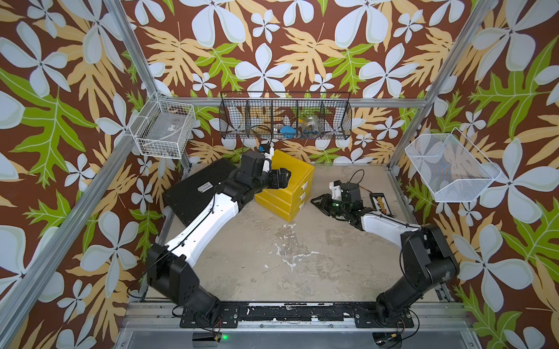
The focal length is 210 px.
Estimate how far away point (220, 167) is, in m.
1.128
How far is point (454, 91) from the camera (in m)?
0.831
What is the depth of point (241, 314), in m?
0.764
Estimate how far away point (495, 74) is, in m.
0.672
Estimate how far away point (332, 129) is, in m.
1.108
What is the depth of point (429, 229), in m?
0.502
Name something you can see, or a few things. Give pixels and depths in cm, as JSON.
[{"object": "blue object in basket", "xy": [288, 132], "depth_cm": 95.7}, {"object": "white mesh basket", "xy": [454, 170], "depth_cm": 81.9}, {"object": "aluminium frame post", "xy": [460, 49], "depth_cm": 78.1}, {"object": "black wire basket", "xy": [253, 115], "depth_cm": 99.2}, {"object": "white wire basket", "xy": [162, 129], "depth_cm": 87.1}, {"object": "clear jar in basket", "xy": [311, 127], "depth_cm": 99.5}]
